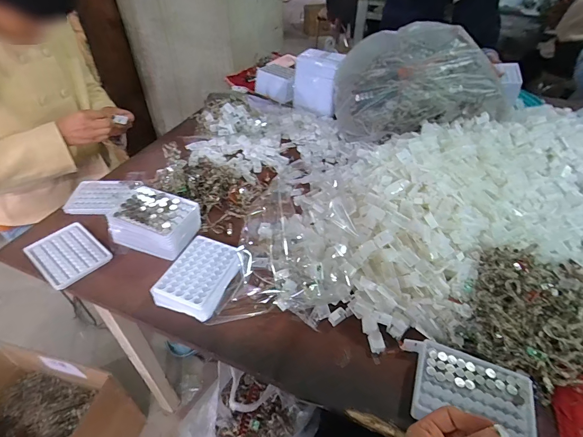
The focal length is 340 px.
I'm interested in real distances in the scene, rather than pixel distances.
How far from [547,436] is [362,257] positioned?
1.008ft

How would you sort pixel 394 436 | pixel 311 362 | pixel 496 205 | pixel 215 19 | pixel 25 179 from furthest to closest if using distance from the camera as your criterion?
pixel 215 19 → pixel 25 179 → pixel 496 205 → pixel 311 362 → pixel 394 436

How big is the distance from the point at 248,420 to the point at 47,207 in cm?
74.1

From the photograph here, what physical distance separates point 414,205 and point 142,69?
4.119ft

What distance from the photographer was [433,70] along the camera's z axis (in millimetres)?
704

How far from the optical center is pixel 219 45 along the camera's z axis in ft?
3.68

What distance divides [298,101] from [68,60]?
2.051 feet

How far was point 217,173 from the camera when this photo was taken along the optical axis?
2.336ft

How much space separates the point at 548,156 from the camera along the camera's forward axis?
76.6 cm

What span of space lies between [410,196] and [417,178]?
35 mm

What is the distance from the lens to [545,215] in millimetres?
615

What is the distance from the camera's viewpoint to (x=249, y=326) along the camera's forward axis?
49.6 centimetres

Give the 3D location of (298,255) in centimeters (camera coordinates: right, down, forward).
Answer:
(1.3, 6.4, 57.1)

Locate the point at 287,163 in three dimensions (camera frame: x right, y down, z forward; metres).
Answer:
(-0.010, -0.134, 0.817)

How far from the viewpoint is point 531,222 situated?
1.985 feet

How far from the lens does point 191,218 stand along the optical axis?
0.60 meters

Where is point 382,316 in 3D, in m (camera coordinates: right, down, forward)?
(0.131, 0.142, 0.485)

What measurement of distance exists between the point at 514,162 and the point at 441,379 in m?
0.46

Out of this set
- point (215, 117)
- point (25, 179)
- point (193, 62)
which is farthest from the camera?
point (193, 62)

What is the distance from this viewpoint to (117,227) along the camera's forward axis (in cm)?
59.0

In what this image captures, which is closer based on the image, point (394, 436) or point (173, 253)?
point (394, 436)

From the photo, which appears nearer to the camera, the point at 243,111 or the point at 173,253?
the point at 173,253
